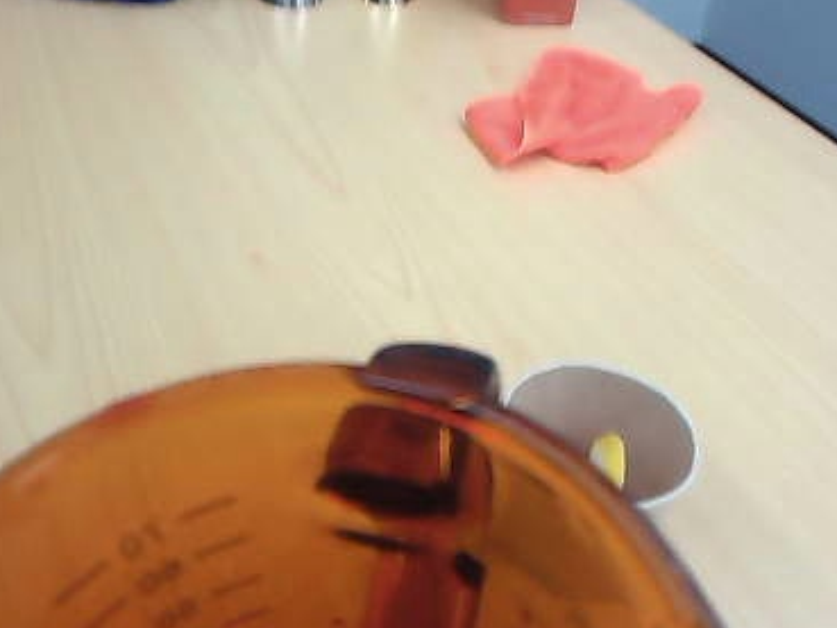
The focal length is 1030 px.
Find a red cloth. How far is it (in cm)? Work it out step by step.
Pixel: (584, 107)
Edge pixels: (473, 102), (688, 115)
Apparent size = √((688 − 473)² + (115 − 102)²) = 215 px
Actual size ≈ 16.1 cm
Distance from the camera = focal length × actual size ÷ apparent size = 1030 × 16.1 ÷ 215 = 77.1 cm
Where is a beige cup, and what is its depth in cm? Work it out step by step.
Pixel: (588, 402)
Edge pixels: (546, 368), (691, 480)
Apparent size = √((691 − 546)² + (480 − 368)²) = 183 px
Actual size ≈ 7.1 cm
Distance from the camera = focal length × actual size ÷ apparent size = 1030 × 7.1 ÷ 183 = 40.0 cm
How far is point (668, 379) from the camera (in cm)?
55.3
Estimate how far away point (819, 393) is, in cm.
55.3
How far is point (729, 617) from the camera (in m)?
0.43
